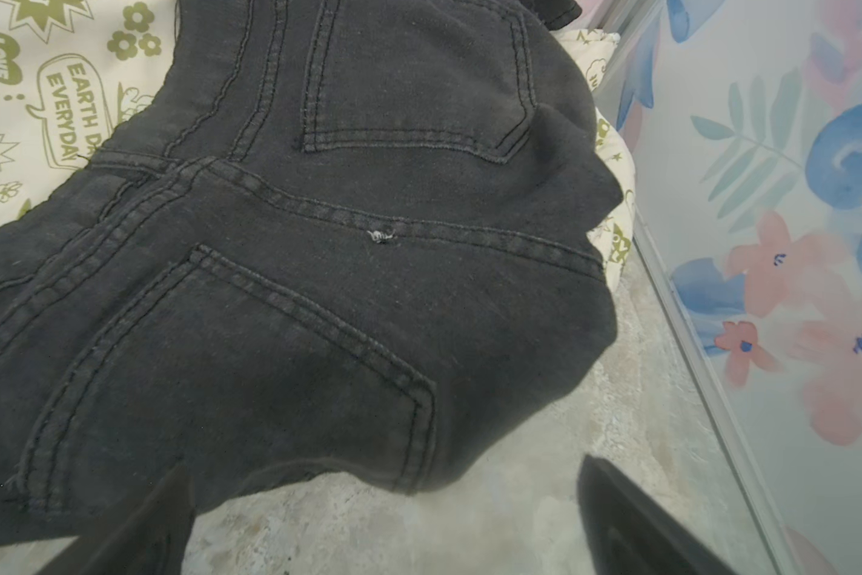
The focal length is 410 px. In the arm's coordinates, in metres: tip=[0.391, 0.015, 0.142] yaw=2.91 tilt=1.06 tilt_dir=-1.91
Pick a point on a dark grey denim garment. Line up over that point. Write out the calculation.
Dark grey denim garment: pixel (306, 286)
Where the gripper would land: (332, 509)
Gap right in the picture: about -0.022 m
Gap up in the picture: about 0.064 m
Picture right, in the arm's axes = (cos(yaw), sin(yaw)) = (cos(2.91), sin(2.91)) = (-0.973, 0.230)
Picture up, in the arm's axes = (-sin(yaw), cos(yaw)) = (-0.230, -0.973)
Move = gap right * picture right + gap up * picture up = -0.022 * (-0.973, 0.230) + 0.064 * (-0.230, -0.973) = (0.007, -0.067) m
Target = tip + move = (0.391, 0.015) + (0.007, -0.067) = (0.398, -0.052) m
Length of the move = sqrt(0.007^2 + (-0.067)^2) = 0.067 m
Already lined up (within 0.02 m)? 0.067 >= 0.02, so no
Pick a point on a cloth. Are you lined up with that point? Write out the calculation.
Cloth: pixel (7, 21)
Where the gripper would land: (332, 509)
Gap right in the picture: about -0.200 m
Gap up in the picture: about 0.216 m
Picture right, in the arm's axes = (cos(yaw), sin(yaw)) = (cos(2.91), sin(2.91)) = (-0.973, 0.230)
Picture up, in the arm's axes = (-sin(yaw), cos(yaw)) = (-0.230, -0.973)
Move = gap right * picture right + gap up * picture up = -0.200 * (-0.973, 0.230) + 0.216 * (-0.230, -0.973) = (0.145, -0.256) m
Target = tip + move = (0.391, 0.015) + (0.145, -0.256) = (0.536, -0.241) m
Length of the move = sqrt(0.145^2 + (-0.256)^2) = 0.294 m
Lined up (within 0.02 m)? 0.294 >= 0.02, so no
